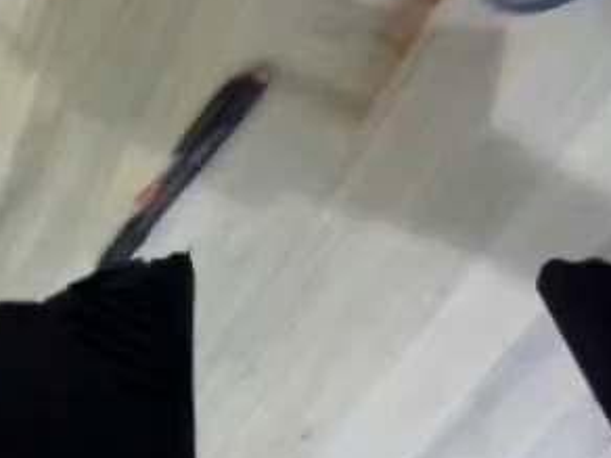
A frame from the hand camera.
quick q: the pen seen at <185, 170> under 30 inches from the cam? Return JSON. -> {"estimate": true}
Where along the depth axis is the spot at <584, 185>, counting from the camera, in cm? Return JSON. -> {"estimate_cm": 38.5}
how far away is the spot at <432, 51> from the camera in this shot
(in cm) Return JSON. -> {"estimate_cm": 34.7}
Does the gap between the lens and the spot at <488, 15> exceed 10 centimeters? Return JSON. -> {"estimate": true}
